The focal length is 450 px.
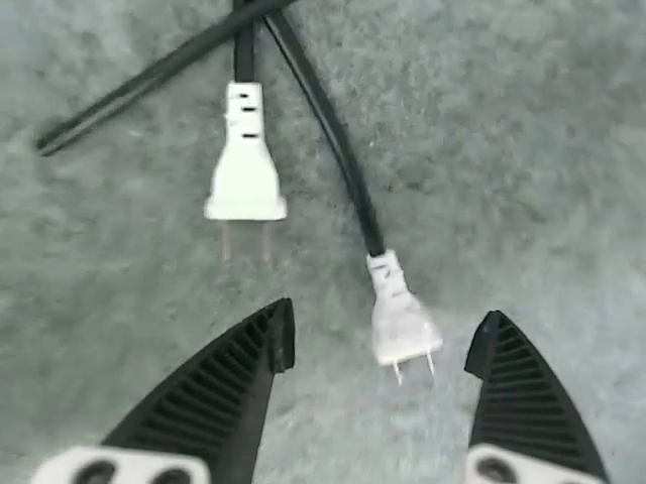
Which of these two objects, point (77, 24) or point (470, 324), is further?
point (470, 324)

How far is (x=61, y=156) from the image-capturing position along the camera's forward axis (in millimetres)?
141

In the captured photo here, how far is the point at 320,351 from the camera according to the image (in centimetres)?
17.3

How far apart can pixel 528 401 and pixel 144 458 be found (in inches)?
2.82

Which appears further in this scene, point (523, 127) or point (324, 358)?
point (324, 358)

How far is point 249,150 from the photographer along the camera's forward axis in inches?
5.33

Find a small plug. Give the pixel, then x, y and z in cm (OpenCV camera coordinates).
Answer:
(401,321), at (2.4, 2.7, 15.8)

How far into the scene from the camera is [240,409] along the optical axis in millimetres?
93

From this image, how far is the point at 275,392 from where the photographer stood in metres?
0.178

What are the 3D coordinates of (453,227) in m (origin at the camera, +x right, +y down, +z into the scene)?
(0.043, -0.005, 0.160)

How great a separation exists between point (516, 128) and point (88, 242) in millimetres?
146

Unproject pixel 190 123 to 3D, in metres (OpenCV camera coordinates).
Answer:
(-0.043, -0.037, 0.141)

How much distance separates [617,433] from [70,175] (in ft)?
0.786

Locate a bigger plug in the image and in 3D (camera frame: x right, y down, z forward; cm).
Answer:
[244,166], at (-2.6, -2.3, 13.6)

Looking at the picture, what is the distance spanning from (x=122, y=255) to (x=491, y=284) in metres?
0.131

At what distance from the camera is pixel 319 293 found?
0.540ft

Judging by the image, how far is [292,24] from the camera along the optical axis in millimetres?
134

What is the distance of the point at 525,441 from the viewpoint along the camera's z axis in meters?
0.081

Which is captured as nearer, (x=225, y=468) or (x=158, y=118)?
(x=225, y=468)
